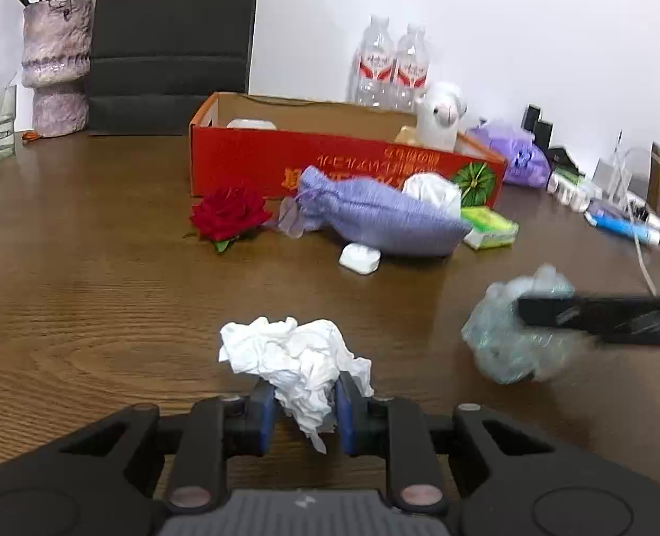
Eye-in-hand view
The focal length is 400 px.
**I need the actual distance from the crumpled white tissue at (296,362) to the wooden table at (44,299), not the on-screen one.
A. 7 inches
B. 5 inches
C. 4 inches
D. 2 inches**
A. 7 inches

**How far back from the lens is the wooden table at (44,299)?
A. 11 inches
B. 8 inches**
B. 8 inches

**Distance, the spot at pixel (560,412) to the spot at pixel (84,383)?
A. 10 inches
B. 18 inches**
A. 10 inches

**the spot at pixel (28,183) further than 7 inches from cam
A. No
B. Yes**
B. Yes

